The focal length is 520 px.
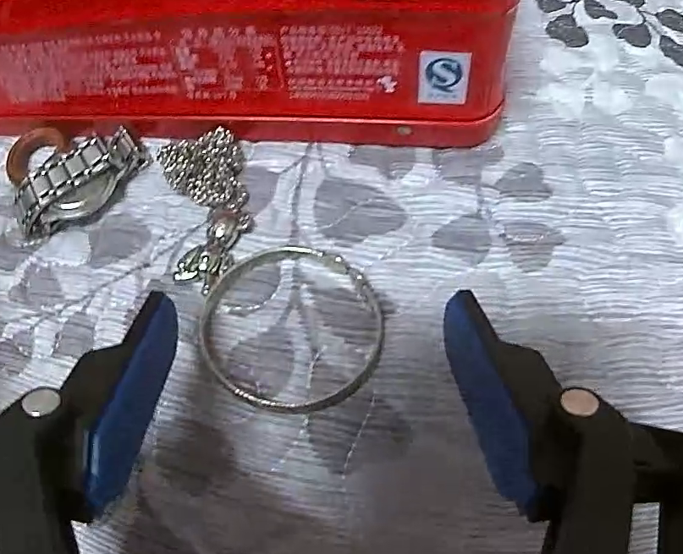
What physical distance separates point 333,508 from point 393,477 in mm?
16

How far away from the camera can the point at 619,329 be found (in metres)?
0.132

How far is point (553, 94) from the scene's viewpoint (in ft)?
0.581

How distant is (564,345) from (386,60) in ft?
0.310

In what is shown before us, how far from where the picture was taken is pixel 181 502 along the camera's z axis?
0.118 metres

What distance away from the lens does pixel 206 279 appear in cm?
14.8

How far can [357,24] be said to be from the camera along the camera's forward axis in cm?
12.9

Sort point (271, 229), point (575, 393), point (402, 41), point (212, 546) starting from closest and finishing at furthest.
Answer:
point (575, 393)
point (212, 546)
point (402, 41)
point (271, 229)

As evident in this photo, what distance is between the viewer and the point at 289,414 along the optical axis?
0.423 ft

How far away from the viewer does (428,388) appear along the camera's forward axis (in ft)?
0.425

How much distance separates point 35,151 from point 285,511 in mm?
163

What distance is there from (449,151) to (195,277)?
9.1 cm

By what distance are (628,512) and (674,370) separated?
0.280ft

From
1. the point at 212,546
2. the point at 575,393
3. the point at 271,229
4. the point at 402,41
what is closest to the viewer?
the point at 575,393

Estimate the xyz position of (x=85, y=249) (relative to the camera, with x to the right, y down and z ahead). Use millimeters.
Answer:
(-83, -6, 156)

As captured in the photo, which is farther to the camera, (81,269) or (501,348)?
(81,269)

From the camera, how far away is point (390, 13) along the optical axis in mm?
125

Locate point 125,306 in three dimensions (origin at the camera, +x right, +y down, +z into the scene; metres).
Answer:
(-0.063, 0.011, 0.145)

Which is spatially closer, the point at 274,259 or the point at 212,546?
the point at 212,546

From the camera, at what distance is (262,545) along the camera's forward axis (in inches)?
4.44

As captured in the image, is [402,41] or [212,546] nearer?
[212,546]

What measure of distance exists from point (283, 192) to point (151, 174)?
0.162 ft

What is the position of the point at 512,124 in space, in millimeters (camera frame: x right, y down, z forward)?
(61, -52, 171)
